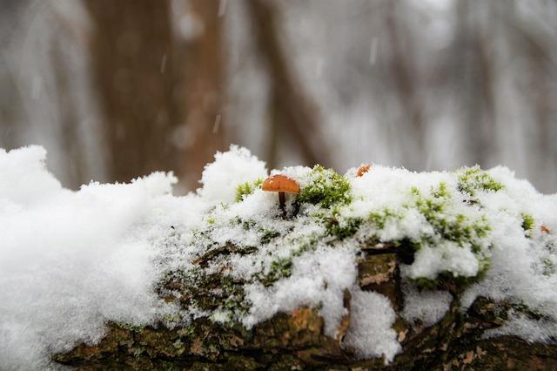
Question: Camera distance of pixel (x=352, y=187)?
Answer: 287mm.

Question: Which has more distance from the camera: pixel (x=466, y=252) or pixel (x=37, y=185)?
Answer: Pixel (x=37, y=185).

Question: the camera and the small mushroom seen at (x=281, y=187) more than 500mm apart?
Answer: No.

